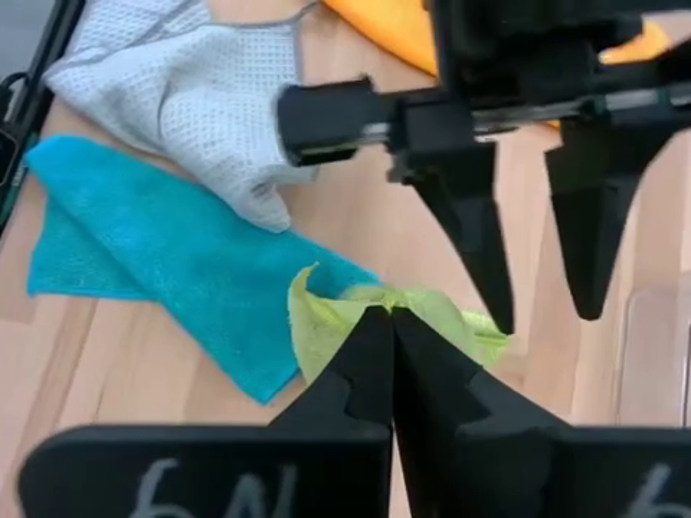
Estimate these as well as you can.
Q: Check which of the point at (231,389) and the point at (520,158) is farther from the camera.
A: The point at (520,158)
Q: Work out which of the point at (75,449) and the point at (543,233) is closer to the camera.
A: The point at (75,449)
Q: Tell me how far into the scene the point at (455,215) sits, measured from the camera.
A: 17.2 centimetres
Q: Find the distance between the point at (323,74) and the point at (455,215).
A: 33.2 centimetres
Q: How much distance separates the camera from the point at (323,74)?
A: 45.4 centimetres
